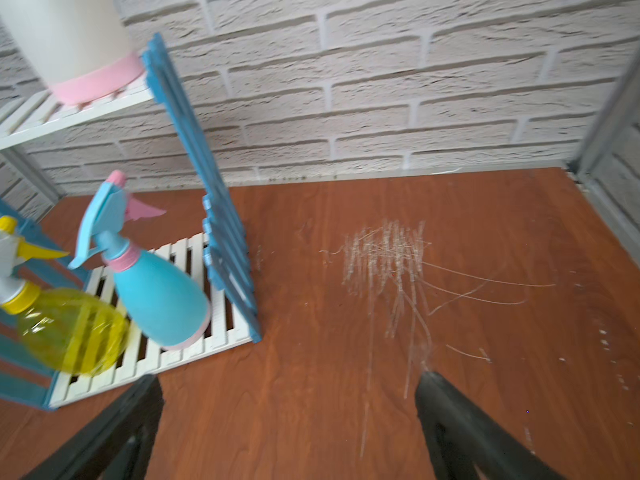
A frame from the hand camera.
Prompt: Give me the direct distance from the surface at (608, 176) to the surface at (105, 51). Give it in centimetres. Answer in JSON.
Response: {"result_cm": 66.1}

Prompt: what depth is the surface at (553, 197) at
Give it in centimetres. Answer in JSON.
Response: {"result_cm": 47.0}

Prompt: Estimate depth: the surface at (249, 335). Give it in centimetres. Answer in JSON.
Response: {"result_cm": 35.6}

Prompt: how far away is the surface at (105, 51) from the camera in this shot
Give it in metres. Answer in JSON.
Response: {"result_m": 0.210}

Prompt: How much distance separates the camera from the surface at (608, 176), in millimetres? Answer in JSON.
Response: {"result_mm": 453}

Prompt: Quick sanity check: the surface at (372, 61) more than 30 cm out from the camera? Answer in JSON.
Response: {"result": true}

